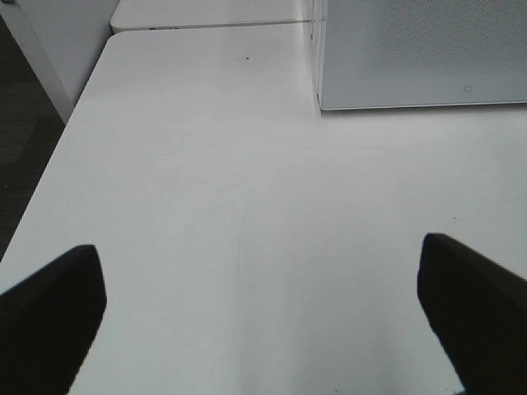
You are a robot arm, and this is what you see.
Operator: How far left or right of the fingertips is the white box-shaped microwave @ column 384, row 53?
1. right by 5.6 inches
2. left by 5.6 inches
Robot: 1. right by 5.6 inches
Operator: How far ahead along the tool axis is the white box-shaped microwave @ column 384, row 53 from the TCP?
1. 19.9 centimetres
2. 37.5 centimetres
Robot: 2. 37.5 centimetres
